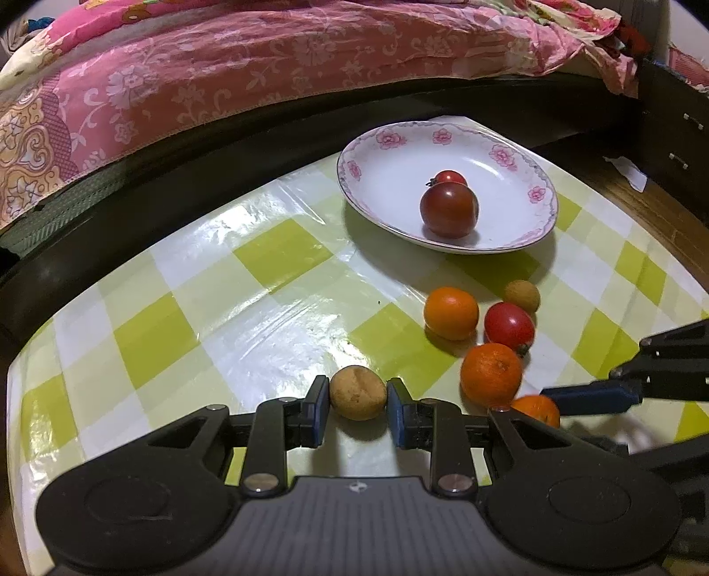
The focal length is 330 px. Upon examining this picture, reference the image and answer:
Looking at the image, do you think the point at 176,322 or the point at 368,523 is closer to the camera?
the point at 368,523

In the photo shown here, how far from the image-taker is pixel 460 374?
0.168 metres

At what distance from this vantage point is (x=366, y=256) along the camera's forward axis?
0.767 feet

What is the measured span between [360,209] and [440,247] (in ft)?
0.193

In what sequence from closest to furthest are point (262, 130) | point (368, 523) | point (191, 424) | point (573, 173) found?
point (368, 523)
point (191, 424)
point (262, 130)
point (573, 173)

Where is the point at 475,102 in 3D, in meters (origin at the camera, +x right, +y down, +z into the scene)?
(0.162, -0.281, 0.371)

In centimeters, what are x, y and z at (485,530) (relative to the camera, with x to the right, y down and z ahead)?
(2.2, 3.9, 4.5)

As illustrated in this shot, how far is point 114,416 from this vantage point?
0.518 ft

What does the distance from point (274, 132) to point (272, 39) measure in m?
0.091

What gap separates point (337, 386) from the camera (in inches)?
5.82

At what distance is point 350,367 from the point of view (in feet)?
0.501

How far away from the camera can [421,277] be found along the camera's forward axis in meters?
0.222

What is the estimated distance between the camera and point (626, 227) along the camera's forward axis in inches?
9.75

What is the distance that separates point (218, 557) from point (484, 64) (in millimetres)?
520

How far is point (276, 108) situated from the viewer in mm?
255

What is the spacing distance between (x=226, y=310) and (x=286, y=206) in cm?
10.6

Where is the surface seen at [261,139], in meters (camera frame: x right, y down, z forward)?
(-0.085, -0.147, 0.256)

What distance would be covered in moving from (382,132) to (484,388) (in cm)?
24.6

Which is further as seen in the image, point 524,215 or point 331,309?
point 524,215

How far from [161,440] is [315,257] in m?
0.178

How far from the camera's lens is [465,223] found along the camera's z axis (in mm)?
213

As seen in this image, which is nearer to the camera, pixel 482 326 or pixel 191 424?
pixel 191 424

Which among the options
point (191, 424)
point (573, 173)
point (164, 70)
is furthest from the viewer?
point (573, 173)
